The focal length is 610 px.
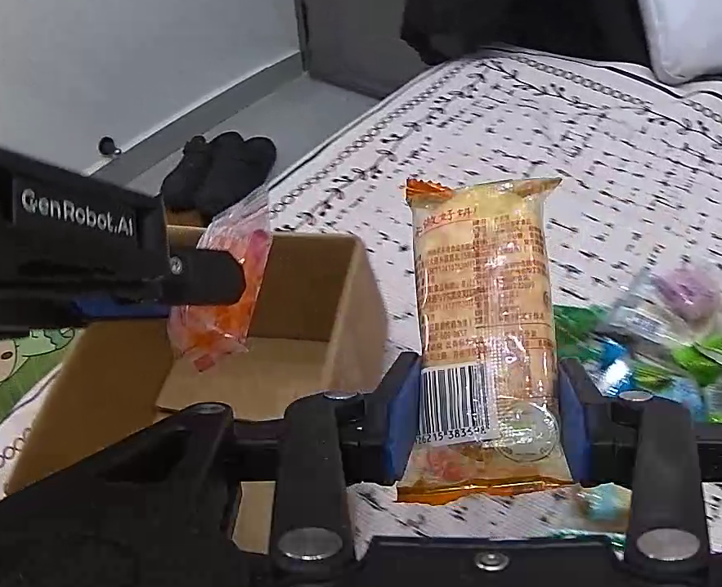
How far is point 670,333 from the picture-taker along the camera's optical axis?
0.345m

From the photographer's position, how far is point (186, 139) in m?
1.468

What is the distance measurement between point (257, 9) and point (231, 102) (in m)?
0.255

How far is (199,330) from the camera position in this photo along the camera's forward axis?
0.651ft

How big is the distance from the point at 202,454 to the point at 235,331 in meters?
0.127

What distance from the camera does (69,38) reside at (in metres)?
1.136

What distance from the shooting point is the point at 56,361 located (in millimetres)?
1028

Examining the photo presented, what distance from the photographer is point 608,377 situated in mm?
331

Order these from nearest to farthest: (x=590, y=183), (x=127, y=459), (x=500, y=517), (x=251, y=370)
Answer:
(x=127, y=459) < (x=500, y=517) < (x=251, y=370) < (x=590, y=183)

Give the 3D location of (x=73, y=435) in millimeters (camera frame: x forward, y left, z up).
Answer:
(307, 162, -81)

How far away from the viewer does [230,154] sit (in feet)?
4.299

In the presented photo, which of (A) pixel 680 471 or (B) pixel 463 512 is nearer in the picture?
(A) pixel 680 471

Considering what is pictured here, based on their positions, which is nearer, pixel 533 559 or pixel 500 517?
pixel 533 559

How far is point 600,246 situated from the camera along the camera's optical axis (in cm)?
42.8

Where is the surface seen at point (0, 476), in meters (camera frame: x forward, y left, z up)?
(0.360, 0.258, -0.131)

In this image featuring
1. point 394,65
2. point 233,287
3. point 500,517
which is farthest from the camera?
point 394,65

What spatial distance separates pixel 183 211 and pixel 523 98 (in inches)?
34.92

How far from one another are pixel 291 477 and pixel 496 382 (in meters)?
0.067

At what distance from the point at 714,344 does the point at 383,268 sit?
24.0 centimetres

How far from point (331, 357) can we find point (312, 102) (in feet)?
4.595

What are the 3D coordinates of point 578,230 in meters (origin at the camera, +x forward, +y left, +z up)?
(0.442, -0.165, 0.047)

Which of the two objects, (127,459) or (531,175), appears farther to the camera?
(531,175)

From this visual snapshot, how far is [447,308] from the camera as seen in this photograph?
0.143m
